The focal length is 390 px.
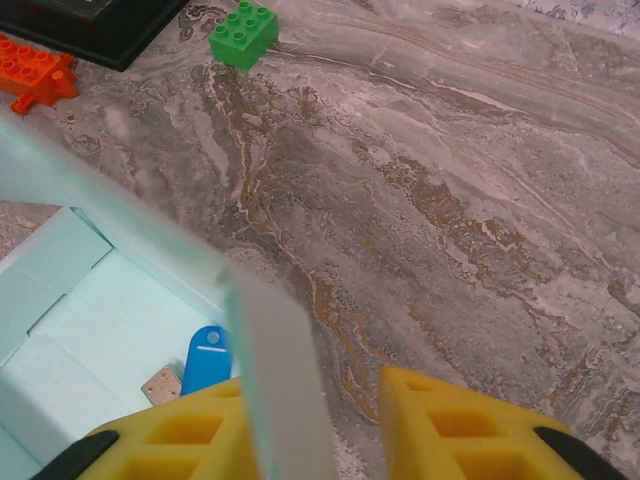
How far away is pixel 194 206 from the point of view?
245 mm

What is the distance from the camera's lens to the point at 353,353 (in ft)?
0.67

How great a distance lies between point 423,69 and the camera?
29.7 cm

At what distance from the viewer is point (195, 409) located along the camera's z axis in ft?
0.24

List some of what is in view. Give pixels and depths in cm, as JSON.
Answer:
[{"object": "green brick", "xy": [242, 34], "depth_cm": 28.3}, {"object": "orange brick", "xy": [35, 70], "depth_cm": 27.2}]

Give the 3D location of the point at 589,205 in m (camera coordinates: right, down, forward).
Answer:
(0.168, -0.022, 0.243)

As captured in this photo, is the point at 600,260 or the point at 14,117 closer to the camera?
the point at 600,260

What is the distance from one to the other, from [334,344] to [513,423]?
146 mm

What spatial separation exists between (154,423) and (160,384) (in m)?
0.14

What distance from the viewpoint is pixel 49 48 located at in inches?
12.26

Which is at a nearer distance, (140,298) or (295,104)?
(140,298)

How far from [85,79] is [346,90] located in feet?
0.66

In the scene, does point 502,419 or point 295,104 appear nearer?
point 502,419

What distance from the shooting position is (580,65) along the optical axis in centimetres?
29.8

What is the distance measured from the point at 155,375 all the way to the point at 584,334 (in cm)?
22.6

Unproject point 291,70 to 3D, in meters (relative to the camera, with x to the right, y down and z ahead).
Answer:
(-0.023, -0.130, 0.298)

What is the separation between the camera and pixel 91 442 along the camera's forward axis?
6.2cm

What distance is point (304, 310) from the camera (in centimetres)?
21.5
